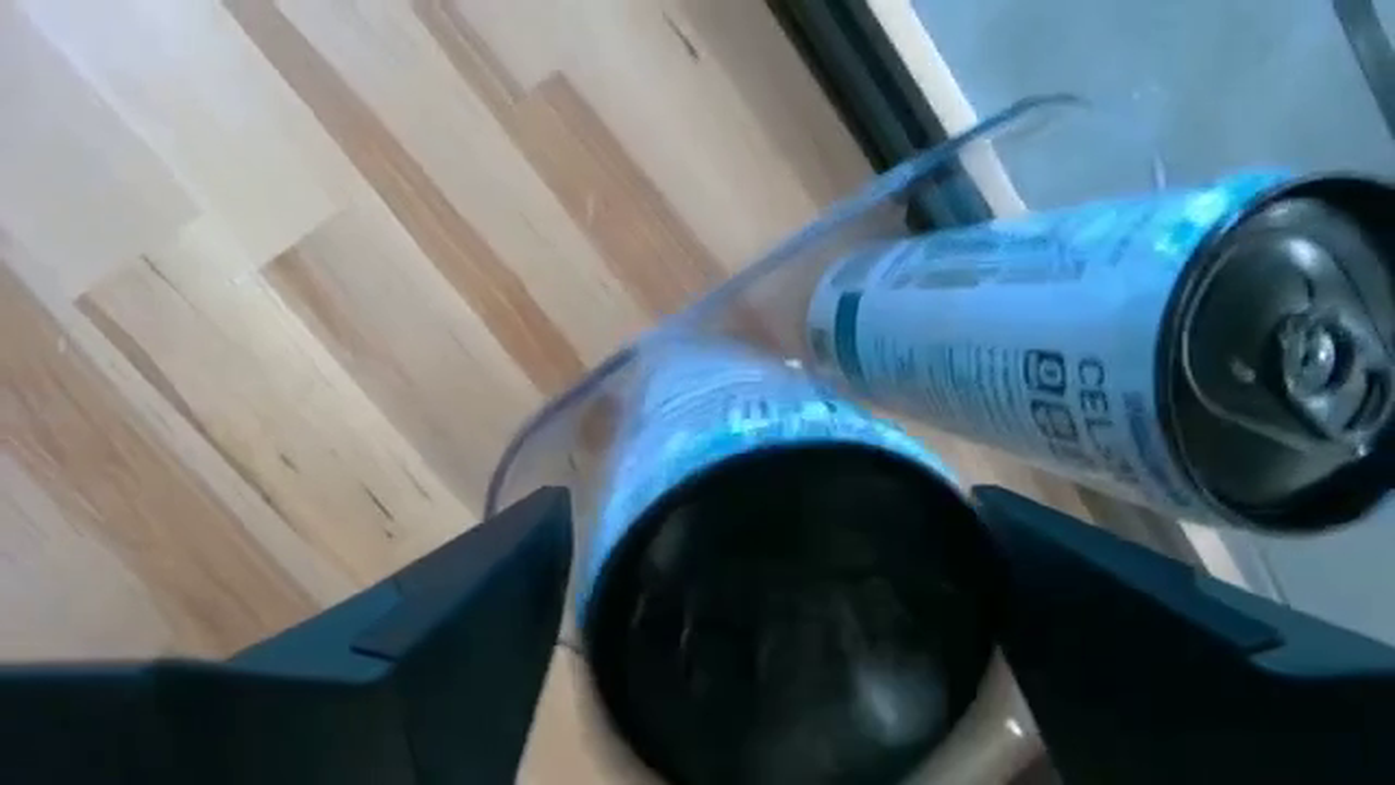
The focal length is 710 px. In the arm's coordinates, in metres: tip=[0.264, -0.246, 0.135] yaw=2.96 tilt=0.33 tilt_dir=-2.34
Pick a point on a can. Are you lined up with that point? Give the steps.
Can: at (1141, 339)
Spot straight below the gripper: (779, 512)
Offset right in the image ≈ 0.051 m
Offset up in the image ≈ 0.028 m
Image right, in the arm's axes = (cos(yaw), sin(yaw)) = (cos(2.96), sin(2.96)) = (-0.984, 0.181)
Image up, in the arm's axes = (-sin(yaw), cos(yaw)) = (-0.181, -0.984)
Move = offset right × image right + offset up × image up = 0.051 × (-0.984, 0.181) + 0.028 × (-0.181, -0.984) = (-0.055, -0.018) m
Goal = tip + move = (0.264, -0.246) + (-0.055, -0.018) = (0.209, -0.264) m
Length of the move = √((-0.055)² + (-0.018)²) = 0.058 m
Lined up (within 0.02 m)? 0.058 ≥ 0.02, so no
